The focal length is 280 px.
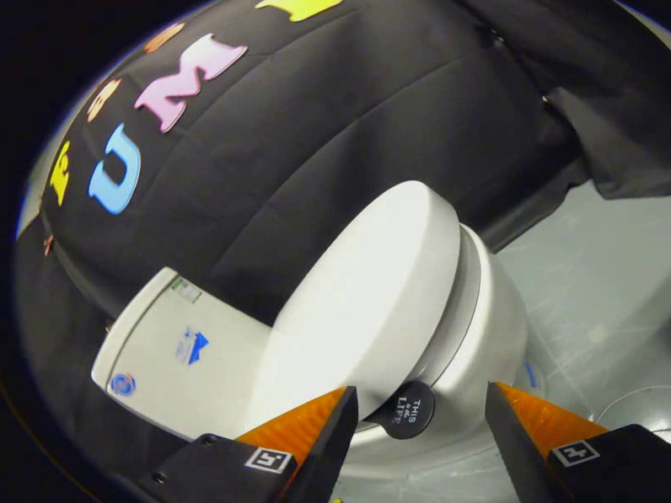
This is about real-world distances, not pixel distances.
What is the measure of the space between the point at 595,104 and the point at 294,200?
0.898m

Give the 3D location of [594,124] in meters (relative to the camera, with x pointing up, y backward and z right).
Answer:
(0.465, -0.436, 0.662)

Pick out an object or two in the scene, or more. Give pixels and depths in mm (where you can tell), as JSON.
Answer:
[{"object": "pale grey floor", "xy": [615, 270], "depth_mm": 349}, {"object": "toilet lid", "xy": [367, 304]}, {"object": "toilet bowl", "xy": [493, 338]}, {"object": "black cloth wall", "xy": [346, 127], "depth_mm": 634}, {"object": "white cistern", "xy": [169, 355]}]

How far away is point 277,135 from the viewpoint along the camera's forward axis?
2.124 feet

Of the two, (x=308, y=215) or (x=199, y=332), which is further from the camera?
(x=308, y=215)

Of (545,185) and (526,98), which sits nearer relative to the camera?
(526,98)

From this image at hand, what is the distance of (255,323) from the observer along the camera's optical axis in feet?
1.804

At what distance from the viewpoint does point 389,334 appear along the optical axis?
0.145 metres

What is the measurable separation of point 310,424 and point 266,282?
0.757 meters

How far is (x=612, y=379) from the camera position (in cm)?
22.9

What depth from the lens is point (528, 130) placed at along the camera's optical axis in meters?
0.585

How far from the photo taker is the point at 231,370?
0.420 metres

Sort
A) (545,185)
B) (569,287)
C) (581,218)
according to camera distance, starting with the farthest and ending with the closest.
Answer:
(545,185) → (581,218) → (569,287)

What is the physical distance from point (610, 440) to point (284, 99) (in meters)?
0.805

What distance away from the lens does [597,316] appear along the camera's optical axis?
332 mm

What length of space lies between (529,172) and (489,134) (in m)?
0.188

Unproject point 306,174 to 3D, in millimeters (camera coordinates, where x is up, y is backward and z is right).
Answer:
(224, -691, -84)

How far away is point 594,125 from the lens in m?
0.439
